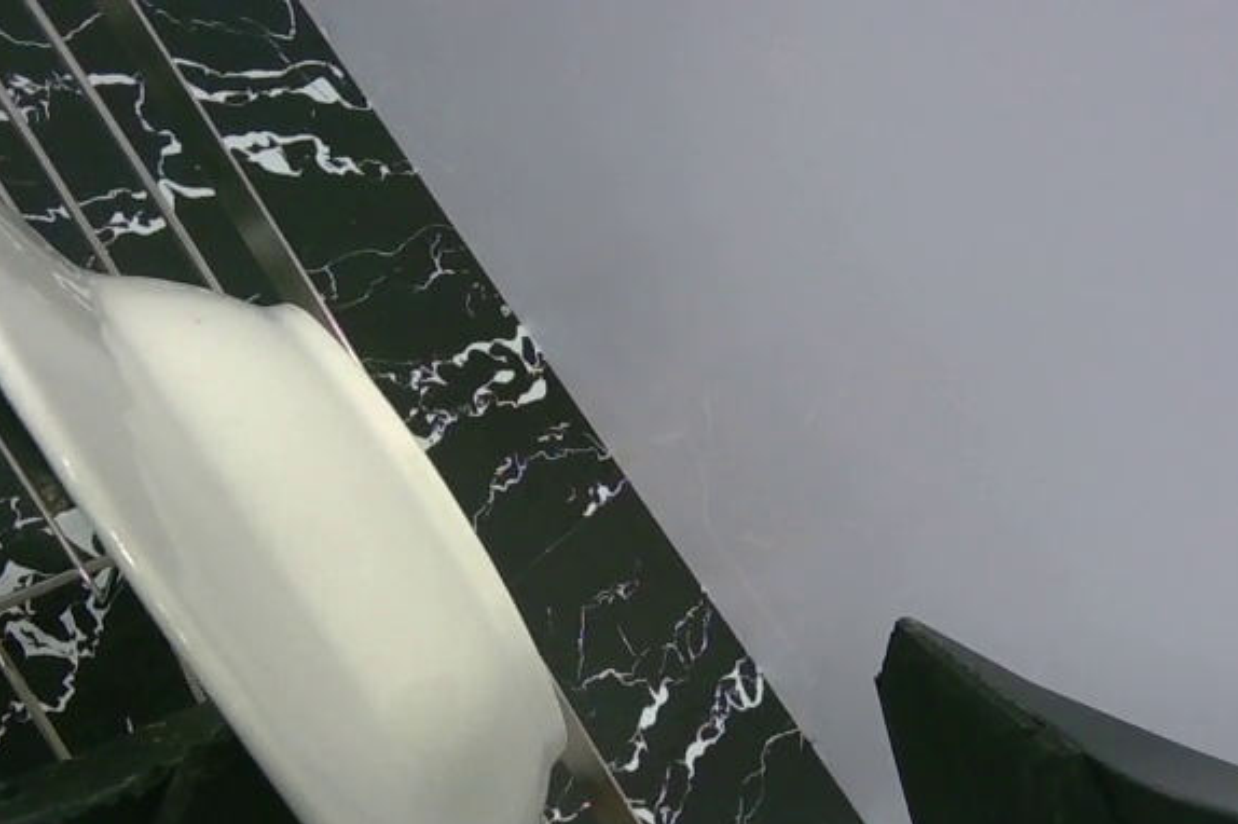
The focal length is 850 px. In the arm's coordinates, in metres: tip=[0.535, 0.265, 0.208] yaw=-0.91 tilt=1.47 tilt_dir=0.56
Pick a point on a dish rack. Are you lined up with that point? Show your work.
Dish rack: pixel (246, 210)
Where the gripper would land if lowered straight down: (223, 821)
Gap right in the picture ≈ -0.055 m (as if seen from straight overhead; perspective puts the point's pixel right of the landing spot)
Gap up in the picture ≈ 0.232 m
Picture right, in the arm's axes = (cos(yaw), sin(yaw)) = (cos(-0.91), sin(-0.91)) = (0.614, -0.790)
Picture up, in the arm's axes = (-sin(yaw), cos(yaw)) = (0.790, 0.614)
Move = gap right · picture right + gap up · picture up = -0.055 · (0.614, -0.790) + 0.232 · (0.790, 0.614) = (0.150, 0.186) m
New position = tip + move = (0.535, 0.265) + (0.150, 0.186) = (0.685, 0.451) m
Distance to move = √(0.150² + 0.186²) = 0.239 m
Lined up (within 0.02 m)? 0.239 ≥ 0.02, so no
